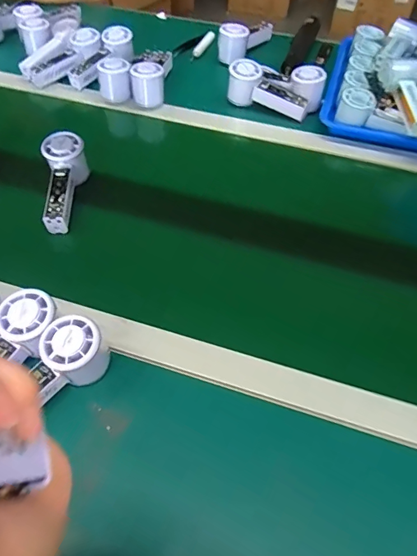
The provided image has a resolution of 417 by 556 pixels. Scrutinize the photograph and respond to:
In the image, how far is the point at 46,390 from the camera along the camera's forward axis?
41.4 centimetres

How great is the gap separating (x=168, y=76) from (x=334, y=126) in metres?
0.349

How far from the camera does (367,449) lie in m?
0.449

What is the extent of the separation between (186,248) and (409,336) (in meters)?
0.493

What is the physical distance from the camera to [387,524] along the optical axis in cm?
40.9

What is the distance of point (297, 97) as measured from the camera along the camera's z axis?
746 millimetres

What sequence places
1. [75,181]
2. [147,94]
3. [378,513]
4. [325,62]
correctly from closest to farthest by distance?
1. [378,513]
2. [75,181]
3. [147,94]
4. [325,62]

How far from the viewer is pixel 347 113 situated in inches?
28.17

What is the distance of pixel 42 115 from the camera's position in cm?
83.1

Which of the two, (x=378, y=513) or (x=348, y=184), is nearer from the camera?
(x=378, y=513)

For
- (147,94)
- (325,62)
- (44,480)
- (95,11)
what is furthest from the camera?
(95,11)

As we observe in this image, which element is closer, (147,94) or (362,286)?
(147,94)

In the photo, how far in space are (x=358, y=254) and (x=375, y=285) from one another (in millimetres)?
78

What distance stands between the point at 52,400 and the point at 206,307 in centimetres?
60.6

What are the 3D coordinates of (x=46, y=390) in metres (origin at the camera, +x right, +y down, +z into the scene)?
(-0.156, 0.109, 0.414)

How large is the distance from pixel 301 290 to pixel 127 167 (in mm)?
469

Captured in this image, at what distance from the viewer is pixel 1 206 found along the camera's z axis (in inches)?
27.99

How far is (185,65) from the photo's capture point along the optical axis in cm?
86.8

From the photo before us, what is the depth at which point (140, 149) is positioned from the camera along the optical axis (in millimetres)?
886

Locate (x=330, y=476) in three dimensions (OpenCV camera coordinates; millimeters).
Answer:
(128, 208, 451)

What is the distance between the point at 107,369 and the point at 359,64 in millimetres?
687

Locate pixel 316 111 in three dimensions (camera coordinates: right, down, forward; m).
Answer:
(0.192, -0.294, 0.762)

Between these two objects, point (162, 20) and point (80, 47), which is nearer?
point (80, 47)
